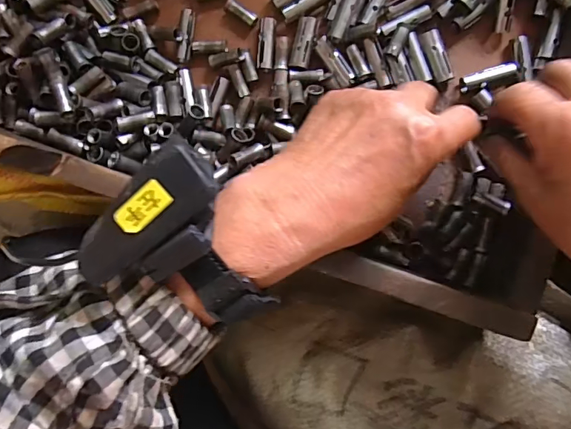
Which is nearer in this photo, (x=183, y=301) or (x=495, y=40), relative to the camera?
(x=183, y=301)

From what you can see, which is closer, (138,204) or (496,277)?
(138,204)

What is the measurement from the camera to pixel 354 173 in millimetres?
230

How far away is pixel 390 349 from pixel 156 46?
0.903 feet

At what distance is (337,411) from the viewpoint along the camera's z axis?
33.5cm

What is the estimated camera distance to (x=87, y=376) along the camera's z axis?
0.212 m

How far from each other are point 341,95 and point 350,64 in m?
0.085

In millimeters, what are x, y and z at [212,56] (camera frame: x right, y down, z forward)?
(-52, -113, 324)

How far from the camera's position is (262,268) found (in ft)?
0.748

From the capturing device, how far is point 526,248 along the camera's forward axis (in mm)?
281

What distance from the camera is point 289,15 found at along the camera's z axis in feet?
1.056

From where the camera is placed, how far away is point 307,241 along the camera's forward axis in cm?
23.1

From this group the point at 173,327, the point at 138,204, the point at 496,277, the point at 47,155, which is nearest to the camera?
the point at 138,204

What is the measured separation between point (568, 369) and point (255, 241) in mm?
234

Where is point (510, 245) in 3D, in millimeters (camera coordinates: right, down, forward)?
(141, 19, 297)

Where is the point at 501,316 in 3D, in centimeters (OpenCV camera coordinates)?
(12.5, 5.9, 28.0)

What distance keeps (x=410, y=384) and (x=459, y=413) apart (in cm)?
3.5

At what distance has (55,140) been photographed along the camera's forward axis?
0.308 meters

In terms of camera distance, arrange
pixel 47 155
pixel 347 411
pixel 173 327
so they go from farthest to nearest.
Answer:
pixel 347 411 → pixel 47 155 → pixel 173 327

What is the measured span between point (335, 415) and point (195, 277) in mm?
170

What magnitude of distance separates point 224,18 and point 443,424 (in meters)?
0.324

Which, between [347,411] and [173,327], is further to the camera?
[347,411]

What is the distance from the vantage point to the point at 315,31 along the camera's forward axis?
324mm
